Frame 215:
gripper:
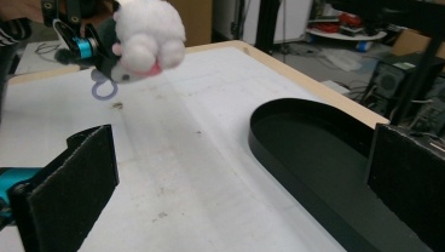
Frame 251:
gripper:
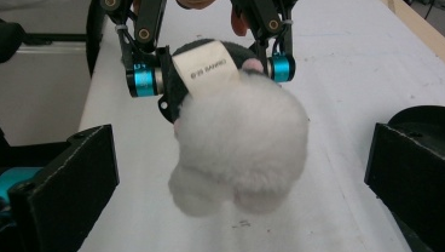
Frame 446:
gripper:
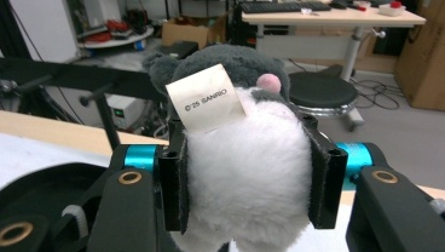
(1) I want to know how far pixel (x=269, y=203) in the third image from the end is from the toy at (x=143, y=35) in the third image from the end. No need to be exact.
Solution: Around 21cm
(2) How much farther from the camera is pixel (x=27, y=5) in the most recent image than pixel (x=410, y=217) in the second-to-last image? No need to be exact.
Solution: 175cm
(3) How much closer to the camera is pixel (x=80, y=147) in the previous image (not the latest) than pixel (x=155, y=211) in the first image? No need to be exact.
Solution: 21cm
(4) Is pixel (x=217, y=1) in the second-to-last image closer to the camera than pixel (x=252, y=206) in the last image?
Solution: No
